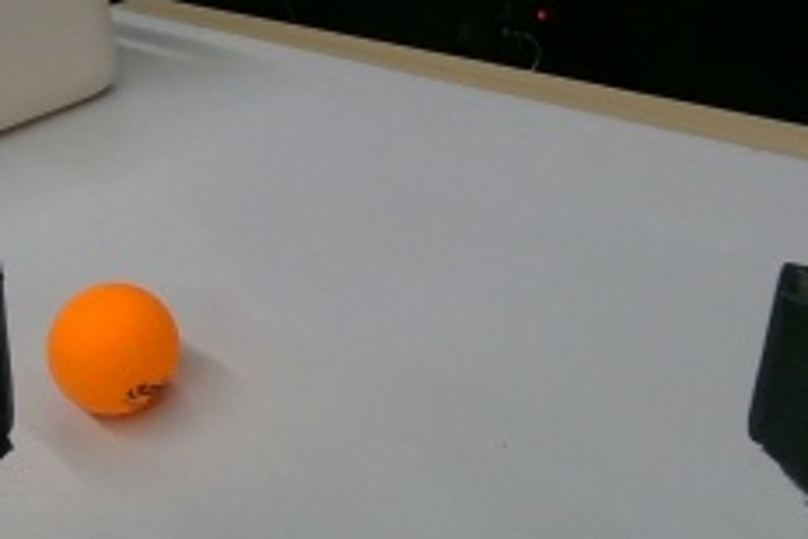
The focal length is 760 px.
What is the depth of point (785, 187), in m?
0.32
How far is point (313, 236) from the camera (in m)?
0.32
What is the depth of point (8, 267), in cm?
31.5
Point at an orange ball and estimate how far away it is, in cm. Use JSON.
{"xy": [117, 337], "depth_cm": 22.2}
